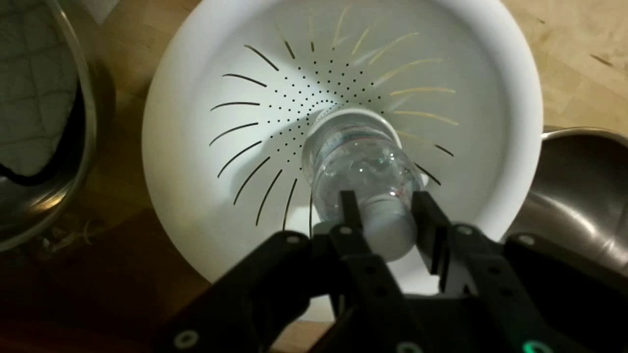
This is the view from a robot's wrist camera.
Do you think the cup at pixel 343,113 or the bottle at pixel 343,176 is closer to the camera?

The bottle

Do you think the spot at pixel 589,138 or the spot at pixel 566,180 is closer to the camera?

The spot at pixel 589,138

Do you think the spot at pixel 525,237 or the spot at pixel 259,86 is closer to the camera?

The spot at pixel 525,237

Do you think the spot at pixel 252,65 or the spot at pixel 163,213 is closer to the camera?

The spot at pixel 163,213

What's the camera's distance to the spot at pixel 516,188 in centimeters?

~26.3cm

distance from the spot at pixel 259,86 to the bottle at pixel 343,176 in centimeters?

~19.1cm

